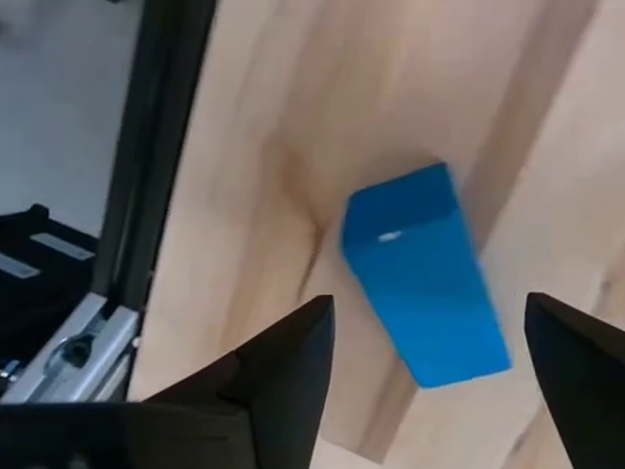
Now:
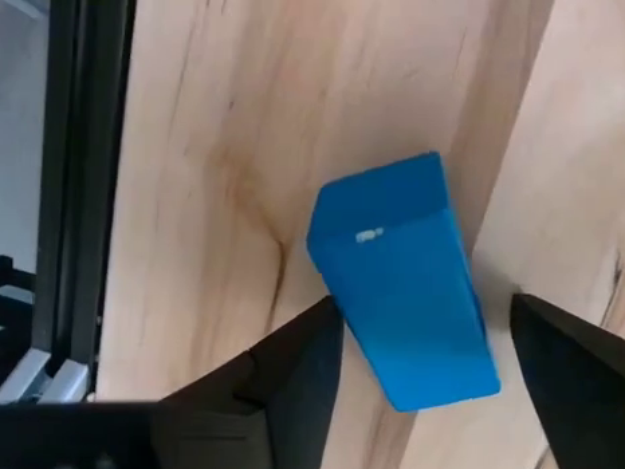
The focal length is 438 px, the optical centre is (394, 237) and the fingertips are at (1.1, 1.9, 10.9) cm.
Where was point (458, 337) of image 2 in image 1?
[471, 321]
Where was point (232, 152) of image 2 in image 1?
[285, 142]
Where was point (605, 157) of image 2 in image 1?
[608, 183]
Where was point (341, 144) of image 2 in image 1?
[378, 151]
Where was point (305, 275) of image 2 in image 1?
[335, 257]
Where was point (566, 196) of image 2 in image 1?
[572, 214]
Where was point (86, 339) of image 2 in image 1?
[138, 288]
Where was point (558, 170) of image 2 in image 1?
[567, 191]
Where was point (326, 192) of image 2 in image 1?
[357, 199]
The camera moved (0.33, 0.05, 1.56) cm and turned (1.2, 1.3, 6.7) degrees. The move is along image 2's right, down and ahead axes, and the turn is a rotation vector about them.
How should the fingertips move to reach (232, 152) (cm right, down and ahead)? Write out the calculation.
Same point in image 1: (285, 142)
Lens distortion: small
Without the rotation = (285, 142) rotated by (-1.2, -1.3, -6.7) degrees = (265, 165)
Shift in x = 265 - 232 = 33 px
Pixels from centre = 265 - 394 = -129 px
Depth = (focal length × move right - pixels from centre × move ahead) / shift = (438 × 0.33 - (-129) × 1.56) / 33 = (144.54 - (-201.24)) / 33 = 345.78 / 33 = 10.5 cm
Right of the camera = (x - centre x) × depth / focal length = (232 - 394) × 10.5 / 438 = -3.9 cm
Down from the camera = (y - centre y) × depth / focal length = (152 - 237) × 10.5 / 438 = -2.0 cm
Offset = (right, down, depth) - fingertips = (-3.9, -2.0, 10.5) - (1.1, 1.9, 10.9) = (-5.0, -3.9, -0.4) cm
Between the fingers? no
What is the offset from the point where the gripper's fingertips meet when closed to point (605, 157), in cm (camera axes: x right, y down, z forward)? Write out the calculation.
Same point in image 1: (608, 183)
Lens distortion: small
Without the rotation = (608, 183) rotated by (-1.2, -1.3, -6.7) degrees = (588, 169)
Shift in x = 588 - 605 = -17 px
Pixels from centre = 588 - 394 = 194 px
Depth = (focal length × move right - pixels from centre × move ahead) / shift = (438 × 0.33 - 194 × 1.56) / (-17) = (144.54 - 302.64) / (-17) = -158.1 / (-17) = 9.3 cm
Right of the camera = (x - centre x) × depth / focal length = (605 - 394) × 9.3 / 438 = 4.5 cm
Down from the camera = (y - centre y) × depth / focal length = (157 - 237) × 9.3 / 438 = -1.7 cm
Offset = (right, down, depth) - fingertips = (4.5, -1.7, 9.3) - (1.1, 1.9, 10.9) = (3.4, -3.6, -1.6) cm
Between the fingers? no
